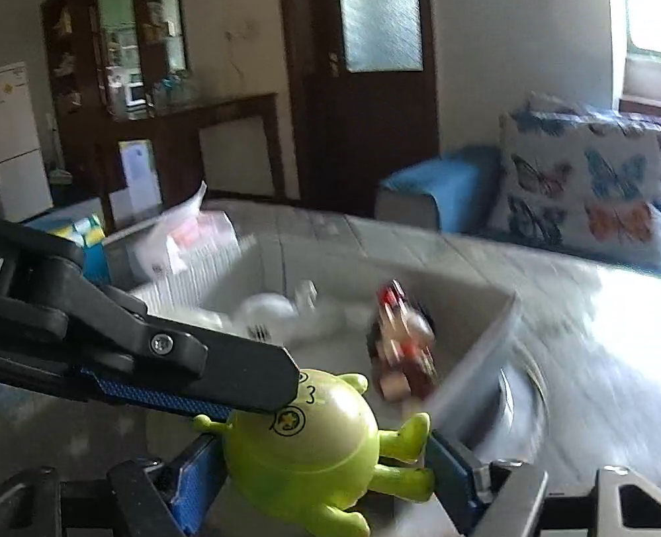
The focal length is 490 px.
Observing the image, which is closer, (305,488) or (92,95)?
(305,488)

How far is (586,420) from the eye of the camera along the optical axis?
312mm

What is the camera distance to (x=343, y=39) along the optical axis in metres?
2.521

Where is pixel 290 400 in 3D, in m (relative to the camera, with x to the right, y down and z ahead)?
(-0.010, 0.032, 0.118)

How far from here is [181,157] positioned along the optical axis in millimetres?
3080

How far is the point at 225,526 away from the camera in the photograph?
26.0 centimetres

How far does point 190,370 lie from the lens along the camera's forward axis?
114 millimetres

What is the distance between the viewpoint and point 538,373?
1.217 feet

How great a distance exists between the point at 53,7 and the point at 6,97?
1.032m

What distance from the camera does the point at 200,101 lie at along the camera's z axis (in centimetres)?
270.0

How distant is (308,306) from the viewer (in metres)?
0.402

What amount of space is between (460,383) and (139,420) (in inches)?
9.71

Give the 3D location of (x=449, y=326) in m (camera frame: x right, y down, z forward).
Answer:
(0.100, 0.048, 0.404)

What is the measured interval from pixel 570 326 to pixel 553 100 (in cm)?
146.1

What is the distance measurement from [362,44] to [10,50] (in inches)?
133.68

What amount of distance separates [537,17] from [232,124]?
1.821 meters

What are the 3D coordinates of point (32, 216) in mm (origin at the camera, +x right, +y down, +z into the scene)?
(-2595, -512, 3742)

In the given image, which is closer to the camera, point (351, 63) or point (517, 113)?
point (517, 113)

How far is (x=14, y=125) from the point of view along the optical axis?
351.0 centimetres

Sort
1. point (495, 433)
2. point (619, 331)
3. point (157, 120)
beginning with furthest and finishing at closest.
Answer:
point (157, 120)
point (619, 331)
point (495, 433)

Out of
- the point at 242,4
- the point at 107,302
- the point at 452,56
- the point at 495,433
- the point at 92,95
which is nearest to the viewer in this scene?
the point at 107,302

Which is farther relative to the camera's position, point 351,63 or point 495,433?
point 351,63

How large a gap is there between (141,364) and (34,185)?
4.509 metres
